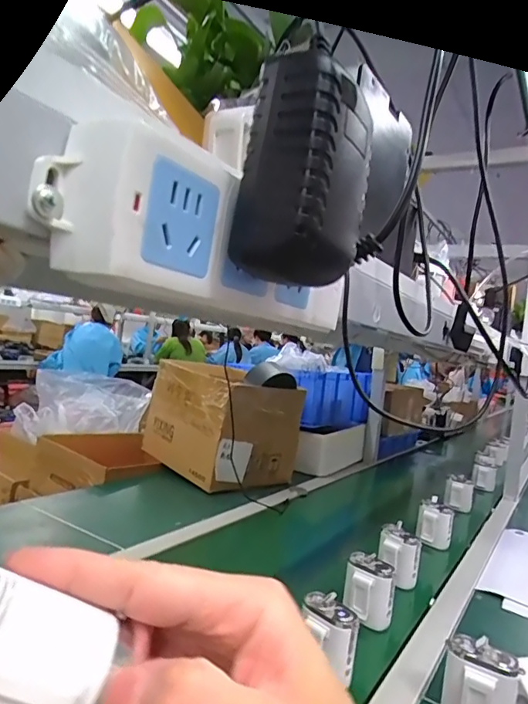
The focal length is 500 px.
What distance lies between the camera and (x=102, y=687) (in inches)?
5.83

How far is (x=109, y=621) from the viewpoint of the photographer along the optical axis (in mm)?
163

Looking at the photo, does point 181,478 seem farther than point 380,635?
Yes

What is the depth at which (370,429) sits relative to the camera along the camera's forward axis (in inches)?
69.02

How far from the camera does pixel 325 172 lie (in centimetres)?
17.0

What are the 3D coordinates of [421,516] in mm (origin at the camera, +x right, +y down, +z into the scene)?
(319, 333, 1006)

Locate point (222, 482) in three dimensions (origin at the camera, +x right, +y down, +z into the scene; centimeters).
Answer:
(-9.6, 30.4, 116.0)

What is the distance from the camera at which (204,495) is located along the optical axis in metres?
1.148

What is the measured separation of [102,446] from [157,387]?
27.6cm

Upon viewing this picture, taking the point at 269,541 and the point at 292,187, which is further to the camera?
the point at 269,541

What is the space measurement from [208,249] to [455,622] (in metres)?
0.771

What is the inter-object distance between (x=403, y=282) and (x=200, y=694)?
1.379 feet

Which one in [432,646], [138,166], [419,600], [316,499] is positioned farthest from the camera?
[316,499]

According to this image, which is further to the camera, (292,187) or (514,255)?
(514,255)

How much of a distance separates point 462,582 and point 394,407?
1.074 metres

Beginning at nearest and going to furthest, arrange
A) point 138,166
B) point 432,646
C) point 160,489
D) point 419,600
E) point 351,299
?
point 138,166
point 351,299
point 432,646
point 419,600
point 160,489

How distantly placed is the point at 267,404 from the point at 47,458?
23.16 inches

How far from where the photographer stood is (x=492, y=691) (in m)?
0.484

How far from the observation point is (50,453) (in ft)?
4.193

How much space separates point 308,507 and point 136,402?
711 millimetres

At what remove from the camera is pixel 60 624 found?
0.156 m

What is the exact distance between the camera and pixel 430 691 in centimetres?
55.4

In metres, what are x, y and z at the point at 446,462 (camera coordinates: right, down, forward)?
(0.742, 0.450, 2.019)
